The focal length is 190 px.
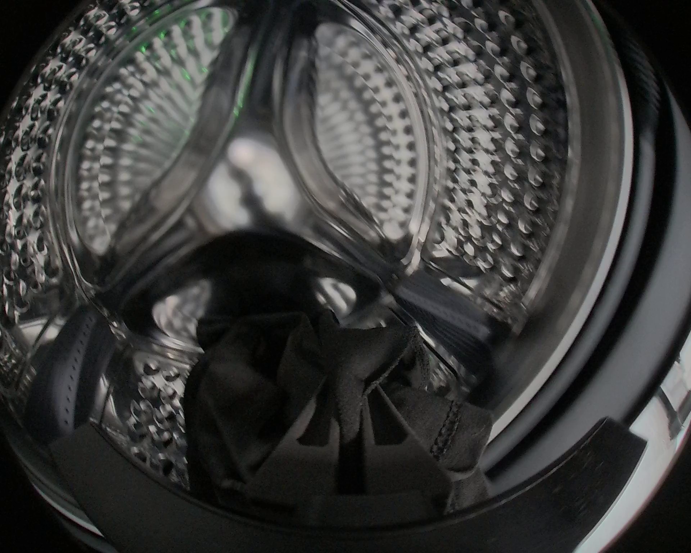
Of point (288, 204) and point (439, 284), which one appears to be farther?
point (439, 284)

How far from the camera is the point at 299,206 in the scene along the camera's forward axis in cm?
17.1

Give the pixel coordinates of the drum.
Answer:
(504, 144)

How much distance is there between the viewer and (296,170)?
0.497ft

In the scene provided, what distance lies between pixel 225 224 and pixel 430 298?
0.248 meters

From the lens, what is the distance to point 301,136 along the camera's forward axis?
139mm

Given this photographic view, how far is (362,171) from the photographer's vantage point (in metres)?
0.197

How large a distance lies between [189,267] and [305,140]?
166mm

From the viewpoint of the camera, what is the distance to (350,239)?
0.225m

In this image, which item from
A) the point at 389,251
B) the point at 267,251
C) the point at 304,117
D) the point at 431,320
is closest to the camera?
the point at 304,117

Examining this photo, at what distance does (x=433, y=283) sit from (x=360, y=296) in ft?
0.365

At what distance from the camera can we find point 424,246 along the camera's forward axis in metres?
0.286

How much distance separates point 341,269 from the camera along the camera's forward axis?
242 millimetres

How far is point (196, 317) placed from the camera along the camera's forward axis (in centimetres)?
19.1

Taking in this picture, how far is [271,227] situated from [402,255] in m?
0.202

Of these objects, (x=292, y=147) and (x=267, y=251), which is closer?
(x=292, y=147)

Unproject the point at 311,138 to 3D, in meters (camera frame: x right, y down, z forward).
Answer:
(-0.030, -0.124, 0.145)

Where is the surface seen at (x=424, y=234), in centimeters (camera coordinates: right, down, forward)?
(12.8, -6.6, 28.4)
